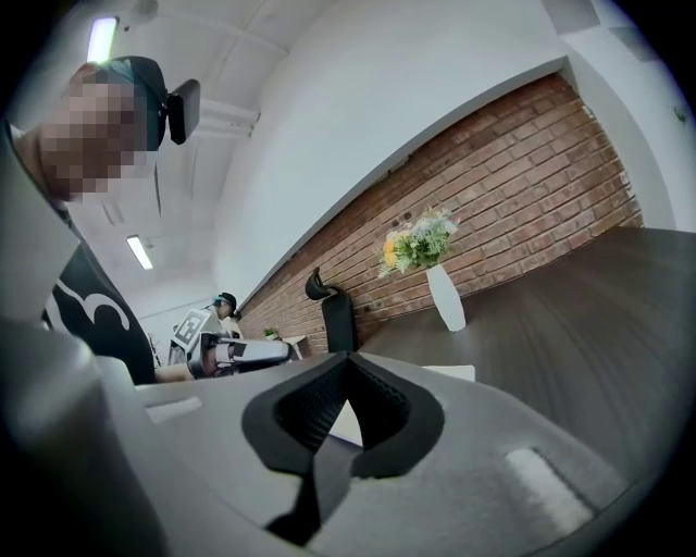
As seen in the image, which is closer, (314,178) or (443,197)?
(443,197)

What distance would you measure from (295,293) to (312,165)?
3.401ft

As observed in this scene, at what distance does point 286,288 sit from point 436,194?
55.79 inches

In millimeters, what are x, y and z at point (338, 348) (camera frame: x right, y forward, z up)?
(-60, 903, -434)

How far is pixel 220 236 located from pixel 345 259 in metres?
2.551

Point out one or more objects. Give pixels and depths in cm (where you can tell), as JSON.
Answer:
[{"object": "notebook", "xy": [452, 373]}, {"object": "vase", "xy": [447, 295], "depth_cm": 43.3}]

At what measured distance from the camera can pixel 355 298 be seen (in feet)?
3.345

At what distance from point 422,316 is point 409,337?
0.581ft

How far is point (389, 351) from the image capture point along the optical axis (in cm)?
52.1

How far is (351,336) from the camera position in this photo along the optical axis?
0.741 m

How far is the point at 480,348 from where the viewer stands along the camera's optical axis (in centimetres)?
30.3

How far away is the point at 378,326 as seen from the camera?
3.109 ft

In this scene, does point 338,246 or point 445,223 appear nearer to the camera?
point 445,223

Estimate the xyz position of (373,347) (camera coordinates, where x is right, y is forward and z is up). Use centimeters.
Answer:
(9.7, 61.9, -29.4)

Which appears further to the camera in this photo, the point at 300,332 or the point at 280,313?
the point at 280,313

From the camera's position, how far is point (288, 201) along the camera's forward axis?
1.014 metres

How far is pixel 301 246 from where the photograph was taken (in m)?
1.217

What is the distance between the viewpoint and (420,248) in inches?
16.66
